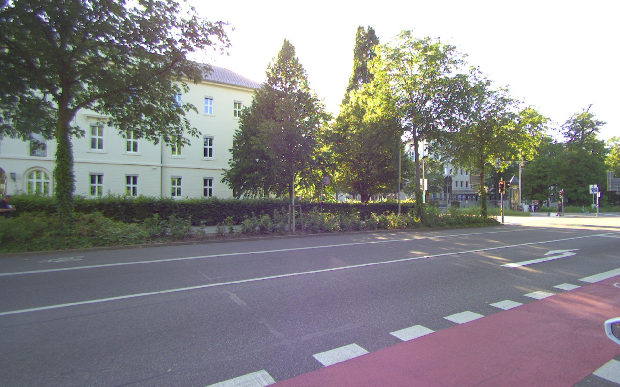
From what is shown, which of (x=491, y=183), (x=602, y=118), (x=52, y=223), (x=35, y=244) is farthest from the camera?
(x=491, y=183)

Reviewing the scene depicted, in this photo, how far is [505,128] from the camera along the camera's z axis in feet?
65.7

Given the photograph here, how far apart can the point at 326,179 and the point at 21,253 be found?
1980 centimetres

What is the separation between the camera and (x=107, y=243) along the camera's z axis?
10314 millimetres

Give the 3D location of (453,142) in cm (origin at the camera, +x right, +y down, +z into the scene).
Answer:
(987, -357, 2229)

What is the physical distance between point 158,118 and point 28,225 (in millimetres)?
4999

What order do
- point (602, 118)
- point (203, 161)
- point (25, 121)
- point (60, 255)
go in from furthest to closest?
1. point (602, 118)
2. point (203, 161)
3. point (25, 121)
4. point (60, 255)

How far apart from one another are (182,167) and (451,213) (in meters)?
24.7

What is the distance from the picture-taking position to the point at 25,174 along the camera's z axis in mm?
25406

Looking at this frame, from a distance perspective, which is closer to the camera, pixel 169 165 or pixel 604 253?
pixel 604 253

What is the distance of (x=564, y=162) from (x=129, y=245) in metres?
63.3

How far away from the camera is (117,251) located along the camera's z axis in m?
9.30

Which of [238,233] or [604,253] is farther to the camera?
[238,233]

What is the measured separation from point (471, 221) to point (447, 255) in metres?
14.5

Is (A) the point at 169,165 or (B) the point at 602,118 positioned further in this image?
(B) the point at 602,118

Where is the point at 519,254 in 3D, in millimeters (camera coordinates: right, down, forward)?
(5470, 1495, 8384)

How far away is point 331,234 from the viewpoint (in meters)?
13.8

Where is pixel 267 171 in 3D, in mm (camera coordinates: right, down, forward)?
(-3112, -1624, 21880)

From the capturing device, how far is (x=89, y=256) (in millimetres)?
8366

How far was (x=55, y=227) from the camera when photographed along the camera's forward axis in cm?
1018

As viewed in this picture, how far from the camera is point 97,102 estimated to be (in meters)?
11.8

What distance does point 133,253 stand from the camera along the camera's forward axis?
8909 millimetres

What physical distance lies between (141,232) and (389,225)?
11.9 metres
